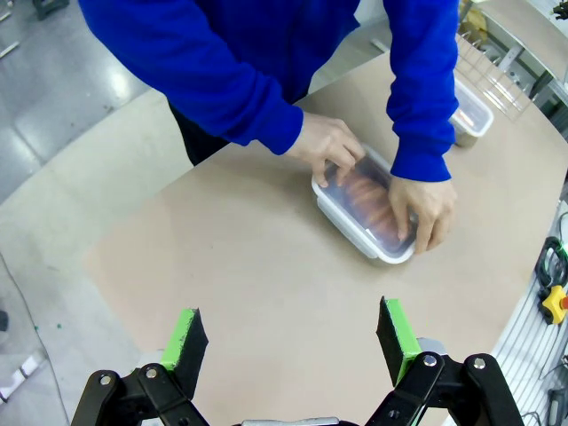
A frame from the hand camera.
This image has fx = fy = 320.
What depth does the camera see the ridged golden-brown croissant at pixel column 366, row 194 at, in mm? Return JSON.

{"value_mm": 500}

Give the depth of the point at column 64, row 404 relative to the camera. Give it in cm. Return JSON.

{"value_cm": 103.0}

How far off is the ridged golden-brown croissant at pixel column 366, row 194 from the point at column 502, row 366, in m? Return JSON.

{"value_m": 0.562}

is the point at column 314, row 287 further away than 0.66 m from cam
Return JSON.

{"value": false}

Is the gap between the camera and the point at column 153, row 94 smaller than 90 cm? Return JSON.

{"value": false}

